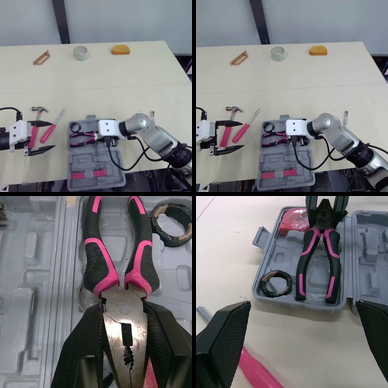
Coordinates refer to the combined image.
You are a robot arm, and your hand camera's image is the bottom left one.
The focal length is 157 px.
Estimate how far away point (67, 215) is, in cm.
14.1
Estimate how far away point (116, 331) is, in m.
0.078
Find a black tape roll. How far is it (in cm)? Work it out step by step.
Location: (173, 225)
Opposite edges: (158, 206), (188, 239)
Apparent span = sqrt((188 - 158)**2 + (239 - 206)**2) = 45 px
Actual span ~ 4.4 cm
Distance from the camera = focal length * actual span / apparent span = 157 * 4.4 / 45 = 15.4 cm
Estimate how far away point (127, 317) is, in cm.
8.1
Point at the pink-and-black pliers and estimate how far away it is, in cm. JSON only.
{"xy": [110, 279], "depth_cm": 9.5}
